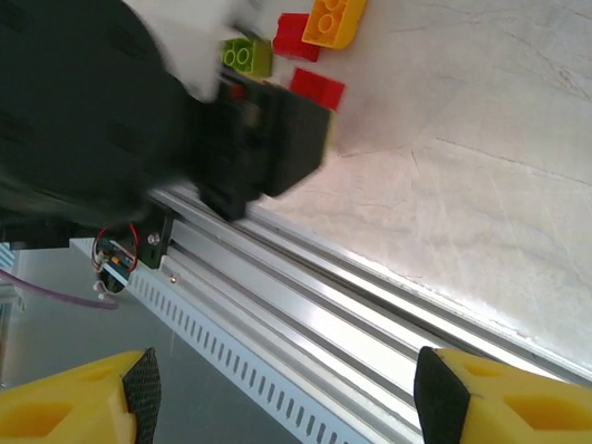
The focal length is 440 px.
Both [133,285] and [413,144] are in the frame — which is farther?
[133,285]

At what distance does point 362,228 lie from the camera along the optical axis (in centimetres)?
31.6

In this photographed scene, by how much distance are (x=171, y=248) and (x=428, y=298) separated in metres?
0.28

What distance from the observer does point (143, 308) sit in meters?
0.49

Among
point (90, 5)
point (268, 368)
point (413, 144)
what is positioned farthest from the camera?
point (268, 368)

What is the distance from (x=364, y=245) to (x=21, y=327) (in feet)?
2.23

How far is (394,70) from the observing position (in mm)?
299

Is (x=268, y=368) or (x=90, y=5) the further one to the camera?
(x=268, y=368)

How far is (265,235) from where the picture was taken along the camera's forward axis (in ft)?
1.24

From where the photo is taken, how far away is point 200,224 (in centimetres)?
43.4

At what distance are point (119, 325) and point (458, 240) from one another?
417mm

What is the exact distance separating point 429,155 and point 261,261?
0.554 feet

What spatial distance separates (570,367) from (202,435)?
13.08 inches

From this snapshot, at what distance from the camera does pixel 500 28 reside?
10.11 inches

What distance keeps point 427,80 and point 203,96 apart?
15.6cm

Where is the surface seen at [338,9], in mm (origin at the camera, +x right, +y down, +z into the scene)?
(30, -150, 304)

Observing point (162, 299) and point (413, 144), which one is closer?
point (413, 144)

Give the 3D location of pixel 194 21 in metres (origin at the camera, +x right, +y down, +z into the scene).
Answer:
(-0.047, -0.092, 0.196)

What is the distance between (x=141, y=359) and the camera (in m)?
0.08

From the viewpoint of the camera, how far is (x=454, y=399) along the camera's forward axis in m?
0.08

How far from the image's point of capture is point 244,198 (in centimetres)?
21.2

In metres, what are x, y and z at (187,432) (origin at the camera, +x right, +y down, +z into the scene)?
(-0.110, 0.213, 0.445)

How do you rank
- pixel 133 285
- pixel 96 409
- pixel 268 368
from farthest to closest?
pixel 133 285
pixel 268 368
pixel 96 409
